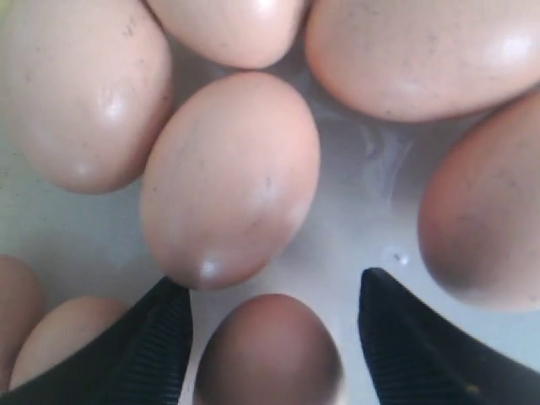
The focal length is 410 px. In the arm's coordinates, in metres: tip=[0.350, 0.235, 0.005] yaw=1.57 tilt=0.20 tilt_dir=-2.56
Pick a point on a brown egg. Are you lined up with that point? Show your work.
Brown egg: at (266, 355)
Spot straight below the gripper: (273, 302)
Gap right in the image ≈ 0.000 m
Gap up in the image ≈ -0.001 m
Image right, in the arm's axes = (cos(yaw), sin(yaw)) = (cos(1.57), sin(1.57)) = (0.001, 1.000)
Image up, in the arm's axes = (-sin(yaw), cos(yaw)) = (-1.000, 0.001)
Move = gap right × image right + gap up × image up = 0.000 × (0.001, 1.000) + (-0.001) × (-1.000, 0.001) = (0.001, 0.000) m
Target = tip + move = (0.350, 0.235) + (0.001, 0.000) = (0.351, 0.235) m
Length of the move = √(0.001² + 0.000²) = 0.001 m
Lined up (within 0.02 m)? 0.001 < 0.02, so yes
